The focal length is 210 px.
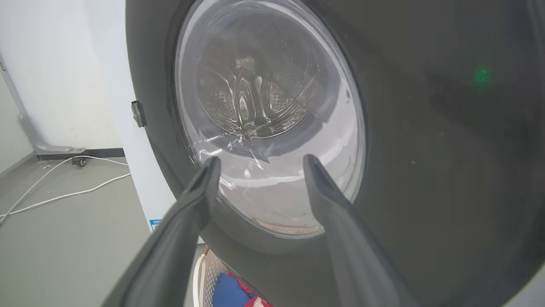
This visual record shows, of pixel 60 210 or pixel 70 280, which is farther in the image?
pixel 60 210

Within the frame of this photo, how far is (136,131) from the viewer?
0.419 meters

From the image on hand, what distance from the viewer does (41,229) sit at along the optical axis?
0.665m

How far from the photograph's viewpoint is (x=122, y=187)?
869 mm

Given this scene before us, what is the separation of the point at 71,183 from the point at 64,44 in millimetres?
566

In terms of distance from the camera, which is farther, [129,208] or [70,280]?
[129,208]

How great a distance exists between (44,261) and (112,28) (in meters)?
0.704

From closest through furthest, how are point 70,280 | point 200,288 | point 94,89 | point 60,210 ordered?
point 200,288
point 70,280
point 60,210
point 94,89

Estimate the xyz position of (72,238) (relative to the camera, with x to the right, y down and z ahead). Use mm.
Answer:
(-632, 292, 645)

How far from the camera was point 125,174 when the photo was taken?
0.944 meters

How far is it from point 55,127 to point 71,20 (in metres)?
0.492

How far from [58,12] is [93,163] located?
650 mm

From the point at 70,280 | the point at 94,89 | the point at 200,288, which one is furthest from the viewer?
the point at 94,89

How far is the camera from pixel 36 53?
0.769m

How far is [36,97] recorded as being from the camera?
2.793ft

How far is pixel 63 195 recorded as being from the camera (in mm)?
812

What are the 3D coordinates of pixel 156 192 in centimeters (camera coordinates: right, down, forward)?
(-27.3, 10.8, 50.2)

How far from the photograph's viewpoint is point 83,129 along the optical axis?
37.90 inches

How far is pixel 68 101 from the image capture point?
34.95 inches

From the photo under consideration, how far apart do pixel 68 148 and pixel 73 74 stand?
37.2 centimetres

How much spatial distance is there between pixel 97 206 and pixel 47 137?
1.672ft

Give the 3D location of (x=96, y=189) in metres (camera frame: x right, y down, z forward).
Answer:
(-0.714, 0.174, 0.849)
